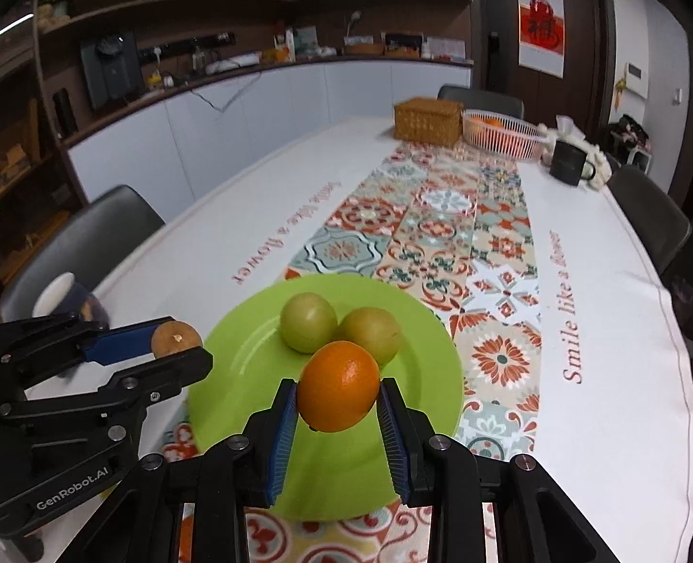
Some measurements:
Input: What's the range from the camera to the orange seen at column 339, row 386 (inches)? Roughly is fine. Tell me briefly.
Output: The orange seen at column 339, row 386 sits about 4 inches away.
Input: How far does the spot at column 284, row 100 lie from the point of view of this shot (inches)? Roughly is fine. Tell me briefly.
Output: 51 inches, roughly.
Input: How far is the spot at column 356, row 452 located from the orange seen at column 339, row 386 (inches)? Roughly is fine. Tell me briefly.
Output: It's about 4 inches.
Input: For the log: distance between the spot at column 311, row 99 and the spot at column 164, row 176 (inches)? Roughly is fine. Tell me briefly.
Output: My estimate is 40 inches.
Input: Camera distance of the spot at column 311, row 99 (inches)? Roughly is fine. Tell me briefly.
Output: 58 inches, roughly.
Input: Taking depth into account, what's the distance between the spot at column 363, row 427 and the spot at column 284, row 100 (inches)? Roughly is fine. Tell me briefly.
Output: approx 60 inches
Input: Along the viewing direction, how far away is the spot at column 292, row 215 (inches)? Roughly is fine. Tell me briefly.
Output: Around 17 inches.
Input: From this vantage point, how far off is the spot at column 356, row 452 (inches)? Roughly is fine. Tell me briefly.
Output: Roughly 7 inches.
